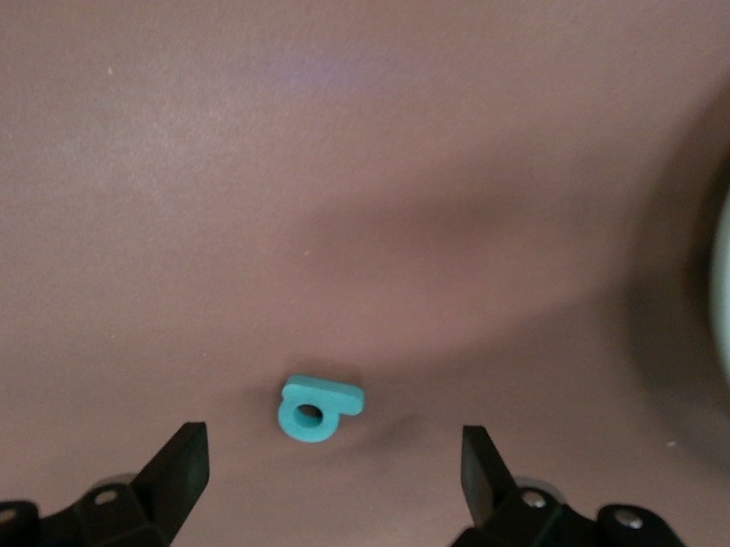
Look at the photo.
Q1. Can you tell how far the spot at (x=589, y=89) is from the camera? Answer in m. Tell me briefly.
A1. In this image, the depth of the spot at (x=589, y=89) is roughly 0.15 m.

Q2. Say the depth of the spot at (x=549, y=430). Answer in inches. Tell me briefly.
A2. In this image, the depth of the spot at (x=549, y=430) is roughly 7 in.

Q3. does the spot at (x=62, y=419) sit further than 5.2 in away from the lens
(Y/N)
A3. Y

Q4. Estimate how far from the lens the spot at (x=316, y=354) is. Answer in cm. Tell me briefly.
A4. The spot at (x=316, y=354) appears at a camera distance of 17 cm.

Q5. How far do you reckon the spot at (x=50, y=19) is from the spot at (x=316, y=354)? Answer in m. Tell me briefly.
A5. The spot at (x=50, y=19) and the spot at (x=316, y=354) sit about 0.15 m from each other.

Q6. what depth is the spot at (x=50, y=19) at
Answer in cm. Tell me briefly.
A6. Relative to the camera, the spot at (x=50, y=19) sits at a depth of 15 cm.

